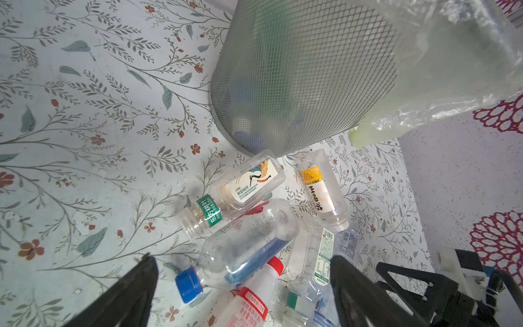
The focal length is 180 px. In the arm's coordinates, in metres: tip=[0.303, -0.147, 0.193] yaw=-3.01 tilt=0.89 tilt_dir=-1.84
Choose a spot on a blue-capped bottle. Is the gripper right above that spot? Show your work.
Blue-capped bottle: at (240, 248)
Where the gripper would land: (184, 244)
Offset right in the image: about 0.057 m
Offset up in the image: about -0.003 m
Image right, in the arm's axes = (cos(yaw), sin(yaw)) = (cos(-3.01), sin(-3.01)) = (-0.991, -0.131)
Image up, in the arm's axes = (-sin(yaw), cos(yaw)) = (0.131, -0.991)
Move = offset right * image right + offset up * image up = 0.057 * (-0.991, -0.131) + (-0.003) * (0.131, -0.991) = (-0.057, -0.004) m
Goal = tip + move = (0.303, -0.147) + (-0.057, -0.004) = (0.246, -0.151) m
Length of the move = sqrt((-0.057)^2 + (-0.004)^2) = 0.057 m
Lined up (within 0.02 m)? 0.057 >= 0.02, so no
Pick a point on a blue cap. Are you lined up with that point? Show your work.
Blue cap: at (188, 282)
Where the gripper would land: (184, 244)
Offset right in the image: about 0.001 m
Offset up in the image: about -0.034 m
Image right, in the arm's axes = (cos(yaw), sin(yaw)) = (cos(-3.01), sin(-3.01)) = (-0.991, -0.131)
Image up, in the arm's axes = (-sin(yaw), cos(yaw)) = (0.131, -0.991)
Move = offset right * image right + offset up * image up = 0.001 * (-0.991, -0.131) + (-0.034) * (0.131, -0.991) = (-0.005, 0.034) m
Goal = tip + move = (0.303, -0.147) + (-0.005, 0.034) = (0.298, -0.113) m
Length of the move = sqrt((-0.005)^2 + 0.034^2) = 0.034 m
Lined up (within 0.02 m)? 0.034 >= 0.02, so no
